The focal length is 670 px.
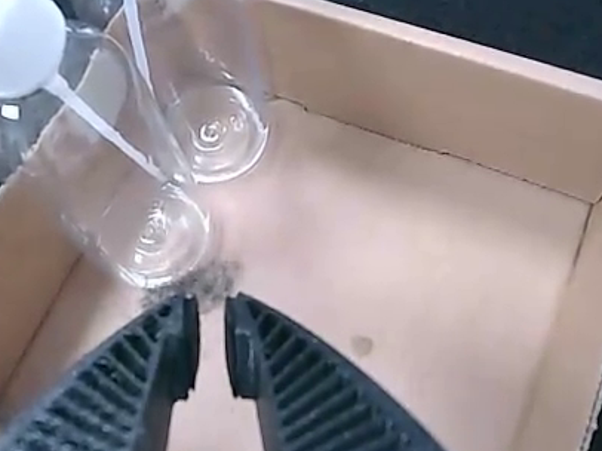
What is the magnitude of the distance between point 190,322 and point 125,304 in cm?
9.7

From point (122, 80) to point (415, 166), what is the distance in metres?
0.11

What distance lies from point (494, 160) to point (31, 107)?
140 millimetres

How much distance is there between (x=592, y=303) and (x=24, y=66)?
14.4 cm

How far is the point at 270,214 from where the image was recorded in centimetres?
22.2

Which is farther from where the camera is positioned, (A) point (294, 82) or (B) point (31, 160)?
(A) point (294, 82)

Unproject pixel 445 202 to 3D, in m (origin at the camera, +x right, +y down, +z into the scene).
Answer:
(0.046, -0.007, 0.217)

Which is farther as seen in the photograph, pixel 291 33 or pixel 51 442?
pixel 291 33

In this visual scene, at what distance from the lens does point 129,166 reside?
169mm

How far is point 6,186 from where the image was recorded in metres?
0.18

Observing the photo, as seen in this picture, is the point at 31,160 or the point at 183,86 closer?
the point at 31,160

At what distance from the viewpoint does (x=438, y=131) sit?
21.3 cm

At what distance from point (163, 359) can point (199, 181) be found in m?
0.12

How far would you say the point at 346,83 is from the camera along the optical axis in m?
0.21

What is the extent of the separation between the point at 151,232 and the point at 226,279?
0.03m

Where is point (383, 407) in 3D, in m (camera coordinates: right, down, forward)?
(0.012, 0.027, 0.100)

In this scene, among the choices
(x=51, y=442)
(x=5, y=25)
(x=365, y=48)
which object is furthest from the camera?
(x=365, y=48)

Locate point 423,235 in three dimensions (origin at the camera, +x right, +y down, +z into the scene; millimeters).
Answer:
(38, 3, 214)

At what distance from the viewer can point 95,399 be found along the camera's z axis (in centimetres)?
9.9

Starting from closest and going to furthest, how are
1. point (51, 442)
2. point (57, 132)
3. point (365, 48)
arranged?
point (51, 442) < point (57, 132) < point (365, 48)

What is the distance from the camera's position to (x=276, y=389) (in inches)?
4.15

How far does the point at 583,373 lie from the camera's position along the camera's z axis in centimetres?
16.0

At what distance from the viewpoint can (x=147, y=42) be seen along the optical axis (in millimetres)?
170
